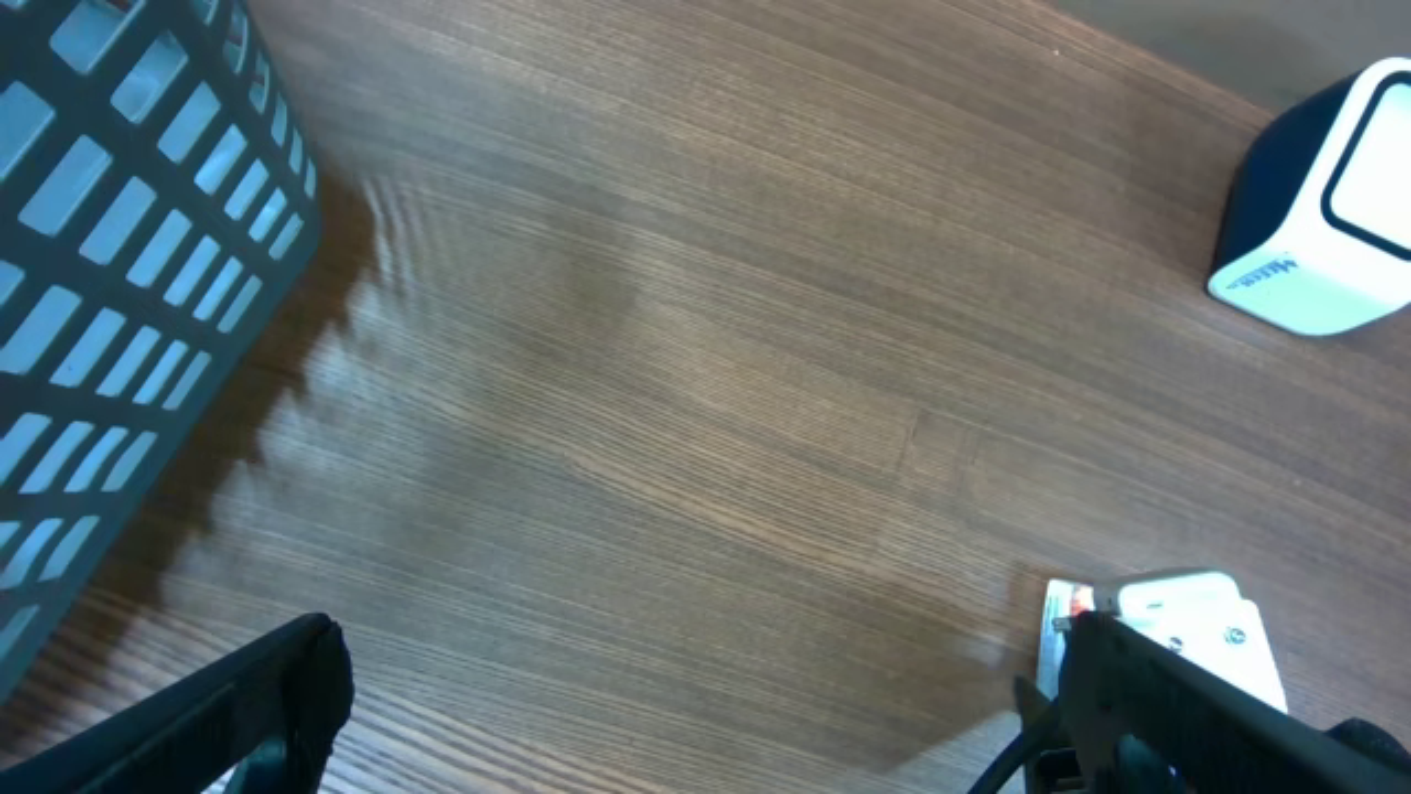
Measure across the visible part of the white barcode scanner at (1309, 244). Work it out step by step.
Actual size ≈ 13.1 cm
Edge pixels: (1309, 100), (1309, 334)
Size in pixels = 334 − 100 = 234 px
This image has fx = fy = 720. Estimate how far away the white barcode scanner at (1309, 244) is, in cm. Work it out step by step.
Depth = focal length × actual size / size in pixels = 720 × 13.1 / 234 = 40.3 cm
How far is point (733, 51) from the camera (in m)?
0.41
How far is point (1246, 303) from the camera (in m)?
0.42
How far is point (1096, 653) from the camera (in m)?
0.09
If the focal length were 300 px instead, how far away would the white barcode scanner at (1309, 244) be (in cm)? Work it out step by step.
Depth = focal length × actual size / size in pixels = 300 × 13.1 / 234 = 16.8 cm
